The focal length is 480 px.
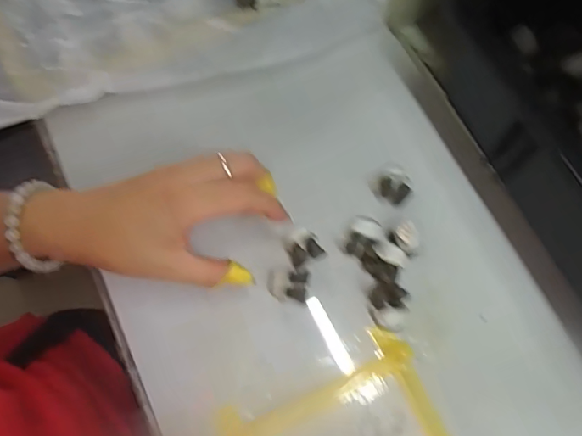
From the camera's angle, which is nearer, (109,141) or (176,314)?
(176,314)

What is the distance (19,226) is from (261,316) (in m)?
0.168

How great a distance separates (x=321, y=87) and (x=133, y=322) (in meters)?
0.258

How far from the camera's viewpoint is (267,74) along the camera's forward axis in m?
0.415

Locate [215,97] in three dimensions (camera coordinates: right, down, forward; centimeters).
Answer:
(-6.6, -10.5, 41.5)

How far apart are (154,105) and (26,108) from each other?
0.313 feet

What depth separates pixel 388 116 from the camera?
1.500ft

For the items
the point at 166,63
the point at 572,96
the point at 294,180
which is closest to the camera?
the point at 572,96

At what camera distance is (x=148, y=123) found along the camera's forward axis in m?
0.417

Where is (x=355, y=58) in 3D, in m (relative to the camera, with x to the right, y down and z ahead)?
(0.058, -0.142, 0.426)

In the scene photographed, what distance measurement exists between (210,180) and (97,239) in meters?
0.076

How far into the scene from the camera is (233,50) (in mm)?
396

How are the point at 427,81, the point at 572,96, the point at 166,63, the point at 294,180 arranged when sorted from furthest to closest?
the point at 294,180
the point at 427,81
the point at 166,63
the point at 572,96

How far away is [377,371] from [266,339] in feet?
0.266

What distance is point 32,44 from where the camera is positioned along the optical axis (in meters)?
0.399

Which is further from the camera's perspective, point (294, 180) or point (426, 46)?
point (294, 180)

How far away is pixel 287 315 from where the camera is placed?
347mm

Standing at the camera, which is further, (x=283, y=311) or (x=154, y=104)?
(x=154, y=104)

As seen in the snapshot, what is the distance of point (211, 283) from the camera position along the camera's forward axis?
30.2 cm

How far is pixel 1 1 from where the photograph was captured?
0.423 metres

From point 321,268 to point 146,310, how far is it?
0.433 ft

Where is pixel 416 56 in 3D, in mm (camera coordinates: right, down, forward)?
(113, -145, 429)

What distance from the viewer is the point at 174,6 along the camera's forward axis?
40.8cm
